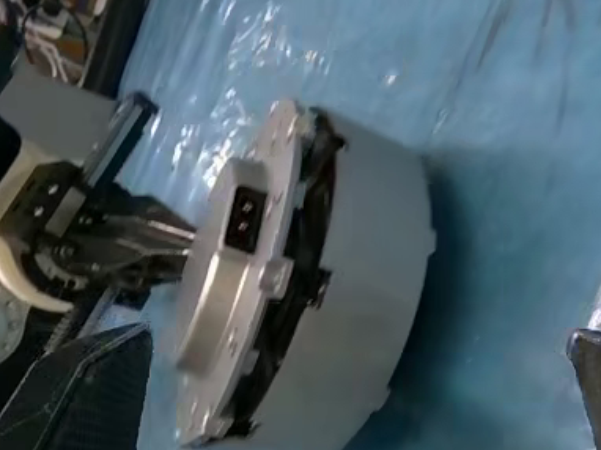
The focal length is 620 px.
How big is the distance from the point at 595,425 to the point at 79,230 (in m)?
0.193

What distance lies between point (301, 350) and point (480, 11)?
0.105 m

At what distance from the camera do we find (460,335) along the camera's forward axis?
0.137 meters

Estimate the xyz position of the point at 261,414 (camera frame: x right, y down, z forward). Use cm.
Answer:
(-0.8, 4.0, 12.8)

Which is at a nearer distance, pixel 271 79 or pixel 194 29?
pixel 271 79

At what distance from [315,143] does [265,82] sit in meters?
0.183

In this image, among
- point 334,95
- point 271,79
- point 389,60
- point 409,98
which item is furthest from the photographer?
point 271,79

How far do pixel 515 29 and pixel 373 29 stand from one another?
3.10 inches

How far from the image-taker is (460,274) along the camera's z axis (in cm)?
14.3

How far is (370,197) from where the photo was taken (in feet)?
0.432

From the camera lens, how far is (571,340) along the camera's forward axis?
0.307ft

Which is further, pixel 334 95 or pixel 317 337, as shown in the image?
pixel 334 95

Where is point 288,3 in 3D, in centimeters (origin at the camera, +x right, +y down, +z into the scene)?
(-0.6, -10.7, 31.3)

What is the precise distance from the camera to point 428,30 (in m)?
0.190

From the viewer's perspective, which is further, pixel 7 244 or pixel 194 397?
pixel 7 244

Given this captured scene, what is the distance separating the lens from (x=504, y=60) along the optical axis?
15.5cm

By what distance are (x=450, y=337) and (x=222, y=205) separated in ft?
0.197

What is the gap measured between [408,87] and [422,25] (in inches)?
0.79

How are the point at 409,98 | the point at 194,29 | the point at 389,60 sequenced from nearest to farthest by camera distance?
the point at 409,98 → the point at 389,60 → the point at 194,29

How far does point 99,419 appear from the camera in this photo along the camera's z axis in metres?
0.076

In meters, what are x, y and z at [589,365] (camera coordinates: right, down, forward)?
(0.043, 0.021, 0.091)

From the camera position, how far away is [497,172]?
14.4 cm

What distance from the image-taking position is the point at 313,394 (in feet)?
0.425
